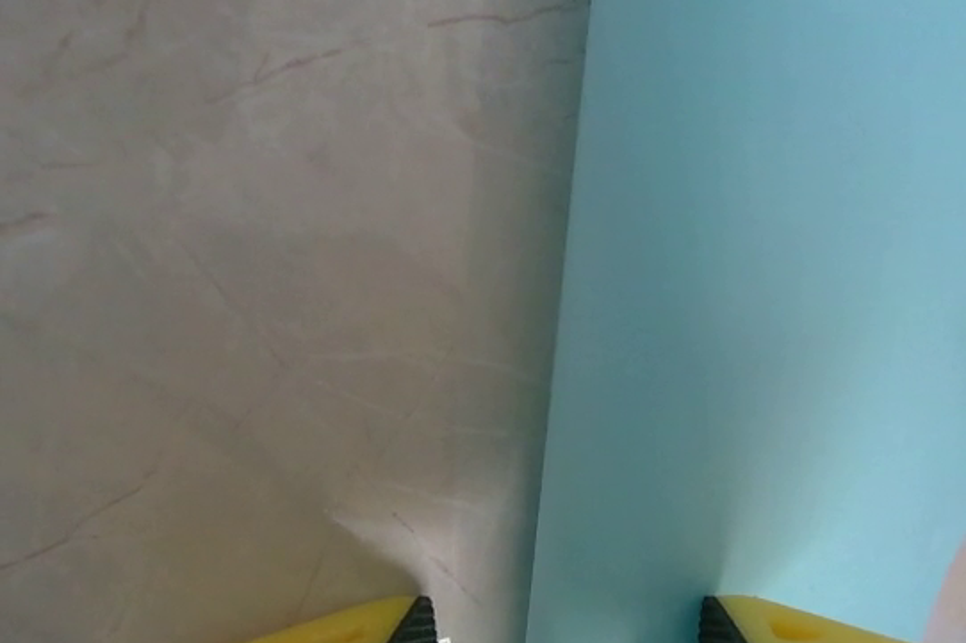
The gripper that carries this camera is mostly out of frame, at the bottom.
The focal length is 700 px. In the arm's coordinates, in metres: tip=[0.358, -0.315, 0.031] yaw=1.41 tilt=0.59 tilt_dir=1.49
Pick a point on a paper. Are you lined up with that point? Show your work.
Paper: pixel (820, 293)
Where the gripper would land: (532, 594)
Offset right in the image ≈ 0.047 m
Offset up in the image ≈ 0.038 m
Image right, in the arm's axes = (cos(yaw), sin(yaw)) = (cos(1.41), sin(1.41)) = (0.160, 0.987)
Image up, in the arm's axes = (-sin(yaw), cos(yaw)) = (-0.987, 0.160)
Move = offset right × image right + offset up × image up = 0.047 × (0.160, 0.987) + 0.038 × (-0.987, 0.160) = (-0.030, 0.052) m
New position = tip + move = (0.358, -0.315) + (-0.030, 0.052) = (0.328, -0.263) m
Length of the move = √((-0.030)² + 0.052²) = 0.060 m
Lined up (within 0.02 m)? 0.060 ≥ 0.02, so no
